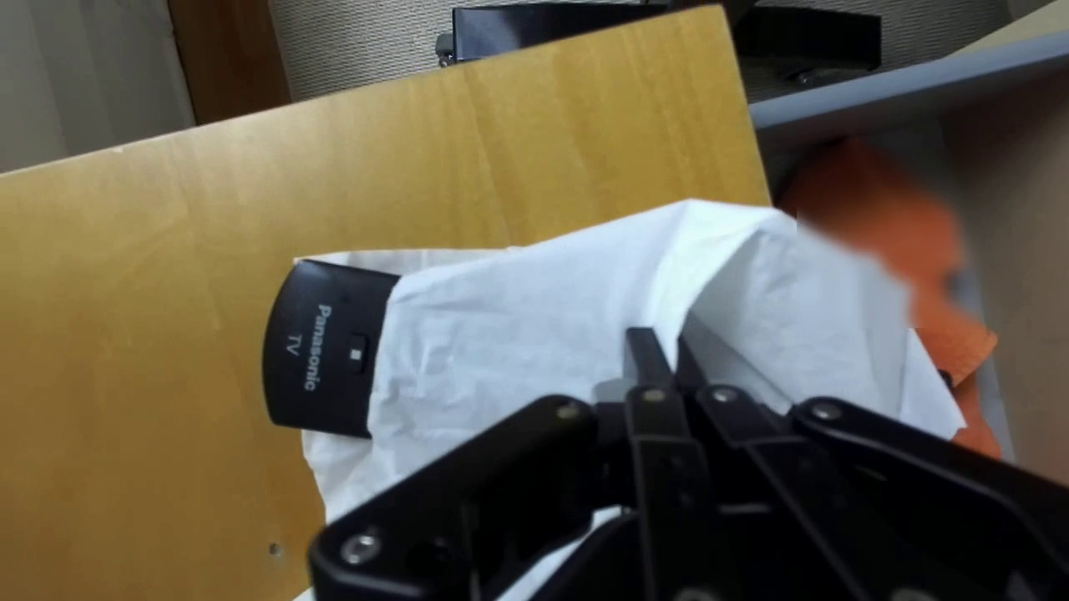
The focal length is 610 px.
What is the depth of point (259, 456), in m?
0.202
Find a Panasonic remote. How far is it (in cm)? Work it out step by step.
Position in the image: (326, 351)
Endpoints: (309, 430), (339, 266)
Size in pixels = sqrt((339 - 309)^2 + (430 - 266)^2) = 167 px
Physical size ≈ 5.0 cm
Distance from the camera = focal length * physical size / size in pixels = 610 * 5.0 / 167 = 18.3 cm
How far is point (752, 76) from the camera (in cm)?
96.1
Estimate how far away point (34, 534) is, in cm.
19.8
